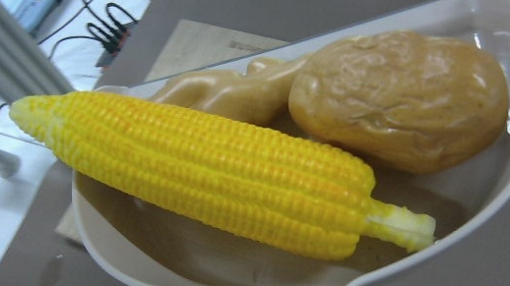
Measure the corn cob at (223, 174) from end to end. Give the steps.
Physical size: about 18.4 cm
Edges: (10, 114), (433, 233)
Size in pixels = sqrt((433 - 10)^2 + (233 - 114)^2) = 439 px
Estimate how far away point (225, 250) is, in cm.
21.0
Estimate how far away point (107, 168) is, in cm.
18.7
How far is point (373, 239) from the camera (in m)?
0.190
